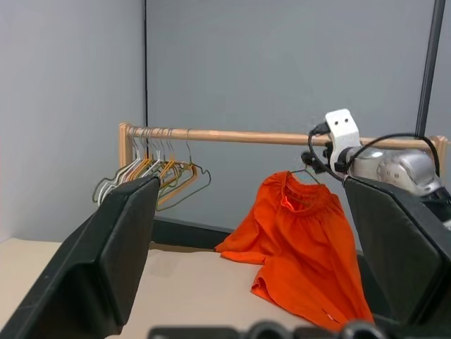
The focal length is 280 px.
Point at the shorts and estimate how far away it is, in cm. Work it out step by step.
Pixel: (299, 244)
Endpoints: (278, 306), (344, 215)
Span in pixels = sqrt((344 - 278)**2 + (306 - 215)**2) = 112 px
Real span ~ 23.1 cm
Distance from the camera = focal length * real span / span in pixels = 280 * 23.1 / 112 = 57.8 cm
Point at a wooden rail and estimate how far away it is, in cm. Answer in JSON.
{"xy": [246, 136], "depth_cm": 67.7}
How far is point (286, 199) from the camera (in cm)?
68.2
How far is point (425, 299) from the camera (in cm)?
6.4
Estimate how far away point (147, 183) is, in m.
0.092
